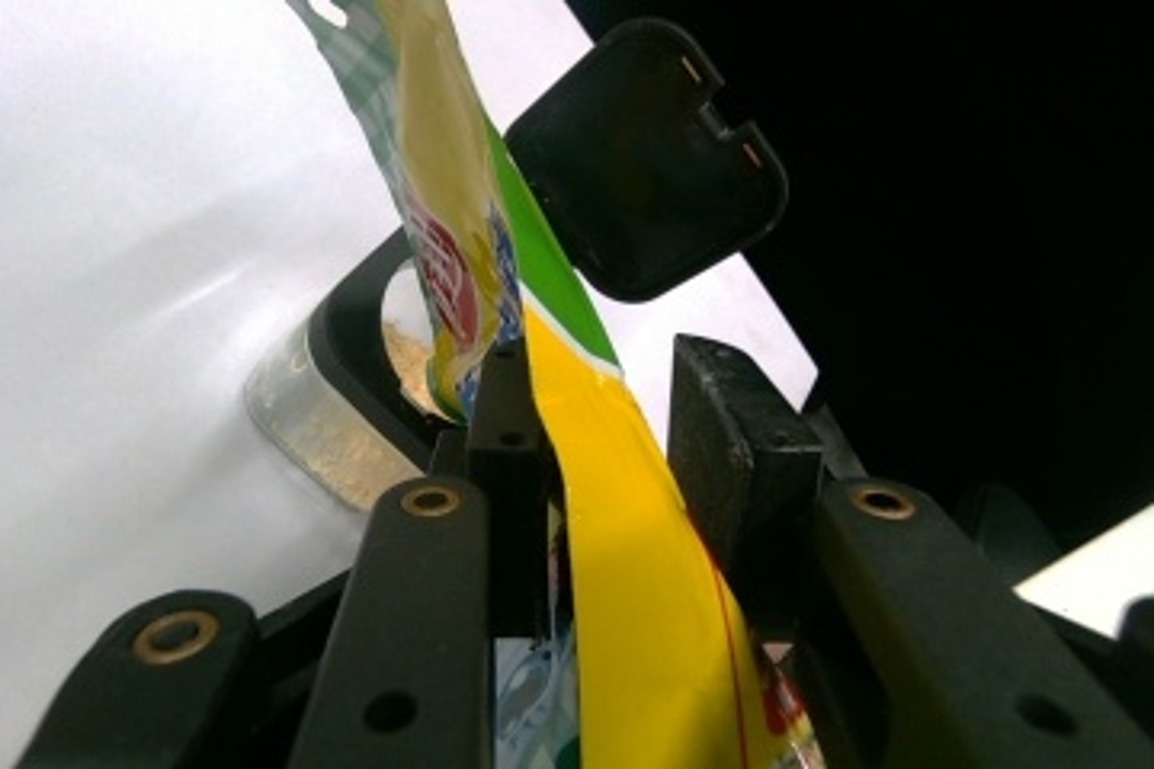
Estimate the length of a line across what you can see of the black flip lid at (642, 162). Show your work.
Physical size ~ 7.1 cm
Endpoints: (574, 68), (713, 260)
Apparent size = sqrt((713 - 574)**2 + (260 - 68)**2) = 237 px
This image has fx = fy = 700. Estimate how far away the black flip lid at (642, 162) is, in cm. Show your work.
Distance = focal length * physical size / apparent size = 700 * 7.1 / 237 = 21.0 cm
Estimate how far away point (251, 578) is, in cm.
23.3
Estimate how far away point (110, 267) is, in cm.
23.1
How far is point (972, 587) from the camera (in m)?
0.06
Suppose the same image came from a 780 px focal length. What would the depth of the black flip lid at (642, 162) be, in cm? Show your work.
Distance = focal length * physical size / apparent size = 780 * 7.1 / 237 = 23.4 cm
